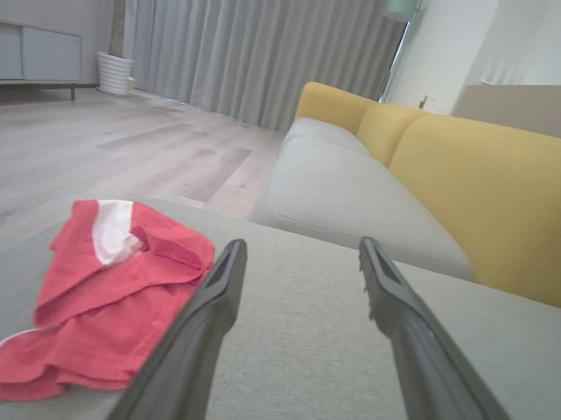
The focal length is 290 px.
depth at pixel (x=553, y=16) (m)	1.41
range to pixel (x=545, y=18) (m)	1.46
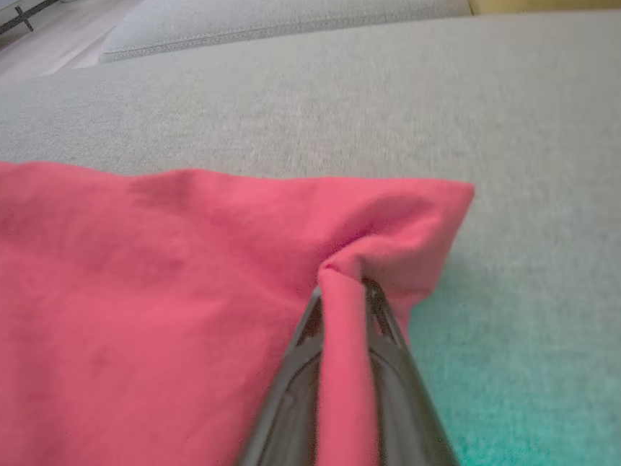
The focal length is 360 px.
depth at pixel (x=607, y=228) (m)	0.12
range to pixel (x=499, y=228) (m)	0.13
